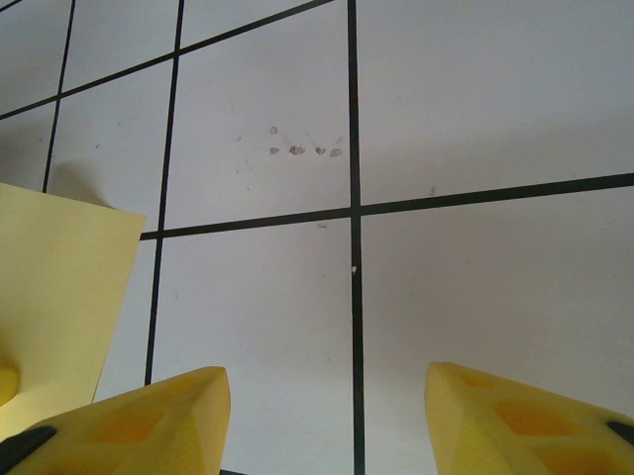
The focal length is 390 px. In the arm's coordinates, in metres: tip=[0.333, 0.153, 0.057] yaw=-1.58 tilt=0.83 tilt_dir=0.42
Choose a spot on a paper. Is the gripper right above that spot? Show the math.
Paper: pixel (59, 287)
Going straight down, the gripper lands at: (380, 374)
Error right in the image: about -0.171 m
Error up in the image: about 0.041 m
Image right, in the arm's axes = (cos(yaw), sin(yaw)) = (cos(-1.58), sin(-1.58)) = (-0.009, -1.000)
Image up, in the arm's axes = (-sin(yaw), cos(yaw)) = (1.000, -0.009)
Move = error right * image right + error up * image up = -0.171 * (-0.009, -1.000) + 0.041 * (1.000, -0.009) = (0.043, 0.171) m
Target = tip + move = (0.333, 0.153) + (0.043, 0.171) = (0.376, 0.324) m
Length of the move = sqrt(0.043^2 + 0.171^2) = 0.176 m
Lined up (within 0.02 m)? 0.176 >= 0.02, so no
